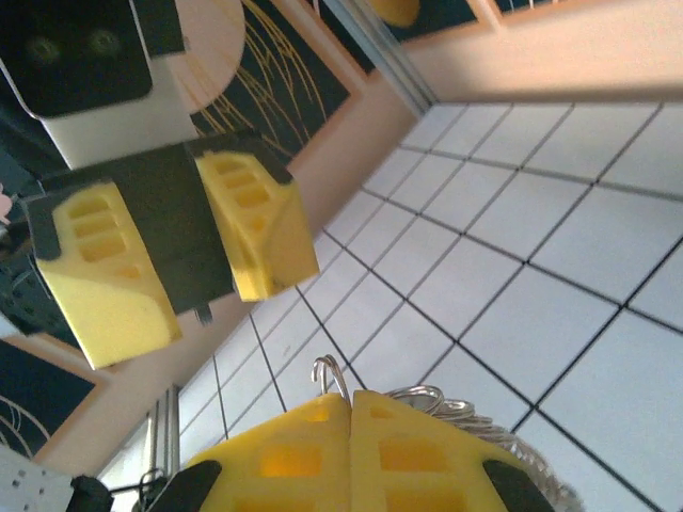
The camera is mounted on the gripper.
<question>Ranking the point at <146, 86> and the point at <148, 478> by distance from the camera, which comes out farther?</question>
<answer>the point at <148, 478></answer>
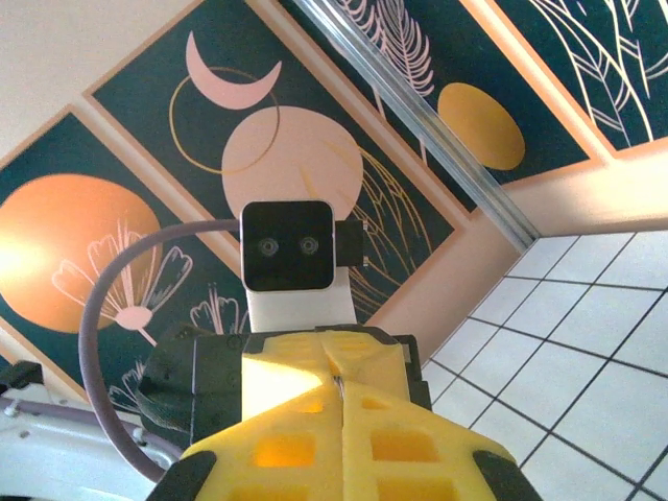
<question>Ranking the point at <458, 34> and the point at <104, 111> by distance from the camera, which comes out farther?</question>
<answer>the point at <104, 111></answer>
